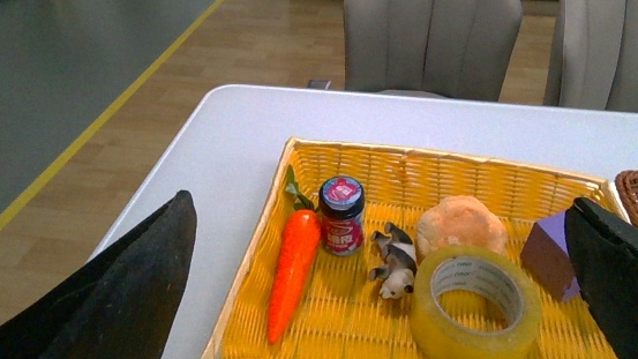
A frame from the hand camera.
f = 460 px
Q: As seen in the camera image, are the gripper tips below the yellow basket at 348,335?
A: No.
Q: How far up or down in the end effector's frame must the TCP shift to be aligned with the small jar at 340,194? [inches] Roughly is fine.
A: 9 in down.
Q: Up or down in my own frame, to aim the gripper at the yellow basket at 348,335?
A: Down.
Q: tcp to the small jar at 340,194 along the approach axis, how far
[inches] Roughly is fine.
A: Approximately 11 in.
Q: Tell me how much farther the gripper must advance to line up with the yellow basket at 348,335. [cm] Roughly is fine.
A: Approximately 19 cm.
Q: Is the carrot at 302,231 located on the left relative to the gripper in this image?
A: Yes.
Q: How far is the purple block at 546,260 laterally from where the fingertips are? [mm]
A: 203 mm right.
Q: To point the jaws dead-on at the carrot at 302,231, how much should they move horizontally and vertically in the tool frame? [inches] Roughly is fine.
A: 2 in left, 11 in down.
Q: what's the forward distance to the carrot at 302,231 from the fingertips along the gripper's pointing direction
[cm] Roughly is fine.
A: Approximately 28 cm.
